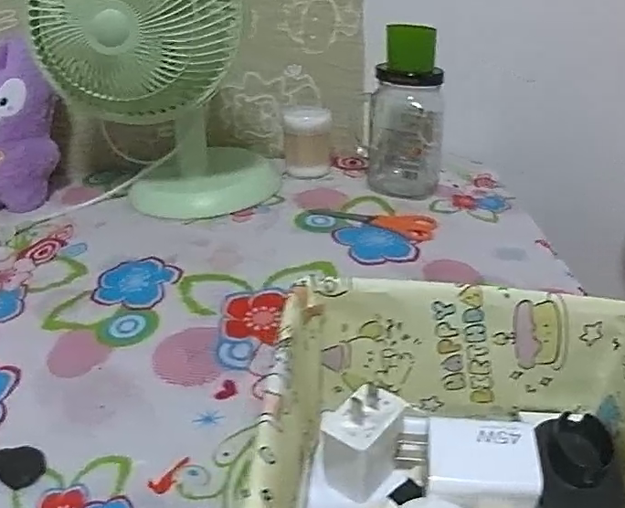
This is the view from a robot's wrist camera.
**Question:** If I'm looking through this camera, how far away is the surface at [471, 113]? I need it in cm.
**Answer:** It's about 71.2 centimetres away.

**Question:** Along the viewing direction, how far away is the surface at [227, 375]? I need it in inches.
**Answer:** Maybe 14.3 inches.

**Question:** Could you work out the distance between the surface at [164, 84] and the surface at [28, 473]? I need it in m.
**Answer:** Just about 0.340 metres.

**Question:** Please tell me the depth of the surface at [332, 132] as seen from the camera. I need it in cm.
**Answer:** The camera is 72.0 centimetres from the surface at [332, 132].

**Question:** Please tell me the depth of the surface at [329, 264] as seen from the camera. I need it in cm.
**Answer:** 48.6 centimetres.

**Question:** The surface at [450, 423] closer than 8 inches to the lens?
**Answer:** No.

